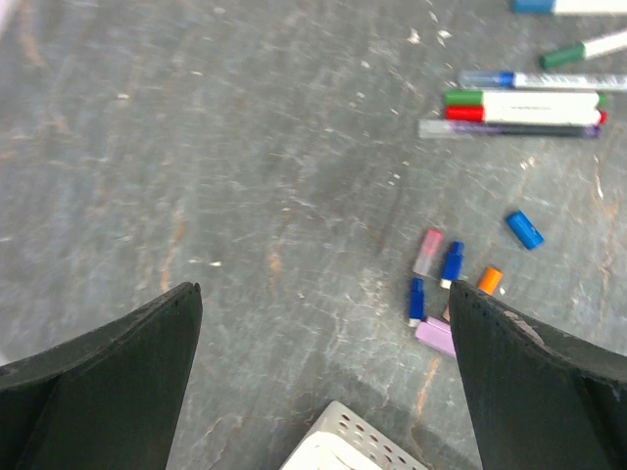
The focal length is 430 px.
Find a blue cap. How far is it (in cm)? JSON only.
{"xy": [531, 239], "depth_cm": 33.8}
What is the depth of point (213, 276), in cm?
40.0
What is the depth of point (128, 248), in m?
0.412
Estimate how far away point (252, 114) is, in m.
0.384
